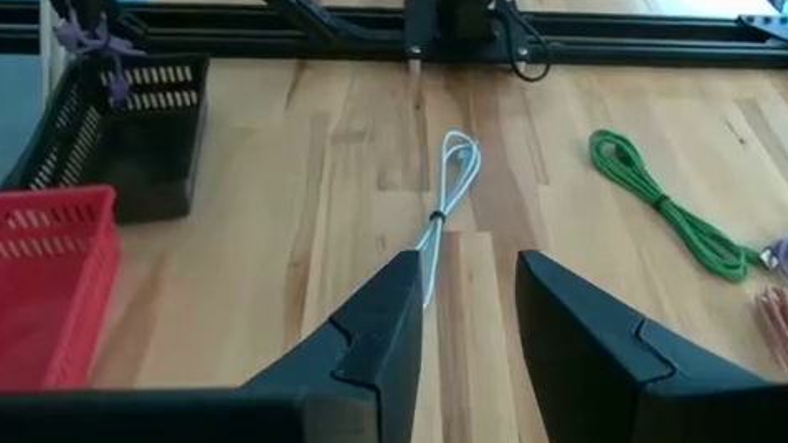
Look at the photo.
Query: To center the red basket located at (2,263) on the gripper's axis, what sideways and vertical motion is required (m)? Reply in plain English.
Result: To center the red basket located at (2,263) on the tool axis, the gripper moves 0.302 meters to the left and 0.126 meters down.
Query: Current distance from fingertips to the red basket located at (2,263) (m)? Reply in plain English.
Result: Right now, the red basket located at (2,263) is 0.397 meters from the gripper tips.
